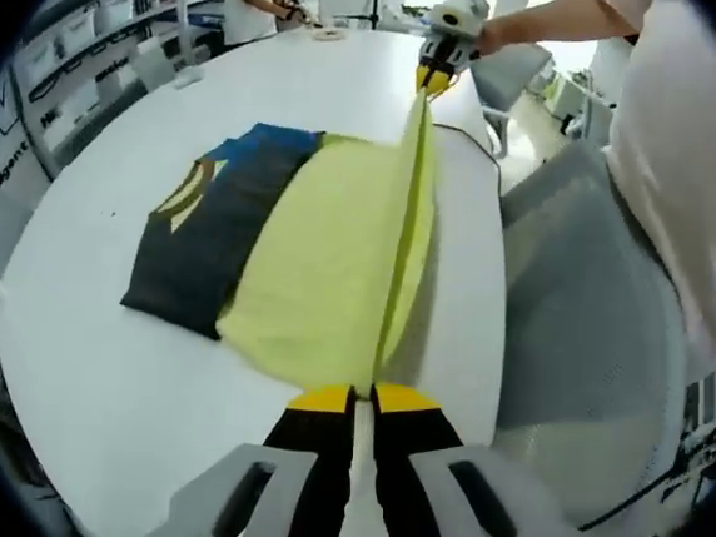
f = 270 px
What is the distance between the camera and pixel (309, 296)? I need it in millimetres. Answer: Approximately 255 mm.
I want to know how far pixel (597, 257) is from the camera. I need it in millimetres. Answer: Pixel (597, 257) sits about 185 mm away.
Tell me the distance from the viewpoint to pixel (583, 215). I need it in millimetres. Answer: Estimated at 213 mm.
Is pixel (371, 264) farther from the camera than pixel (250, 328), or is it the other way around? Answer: My answer is pixel (371, 264).
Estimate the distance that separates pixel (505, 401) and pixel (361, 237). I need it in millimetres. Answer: ~237 mm
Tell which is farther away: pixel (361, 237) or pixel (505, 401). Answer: Pixel (361, 237).
